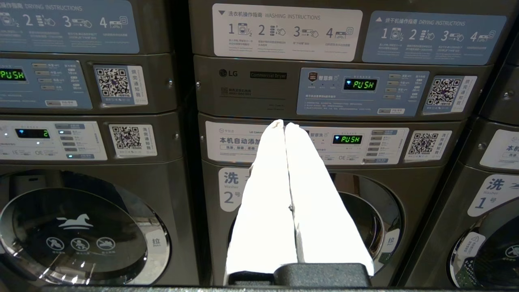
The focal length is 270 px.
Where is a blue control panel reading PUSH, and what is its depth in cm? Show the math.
Position in the image: (341, 92)
Edges: (299, 91), (422, 94)
Span in pixels = √((422 − 299)² + (94 − 91)²) = 123 px
True span ≈ 27.9 cm
Depth = focal length × true span / span in pixels = 270 × 27.9 / 123 = 61.2 cm
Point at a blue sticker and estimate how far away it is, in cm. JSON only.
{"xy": [413, 37], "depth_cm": 52.8}
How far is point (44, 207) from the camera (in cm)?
73.8
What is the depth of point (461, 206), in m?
0.763
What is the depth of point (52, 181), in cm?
68.2
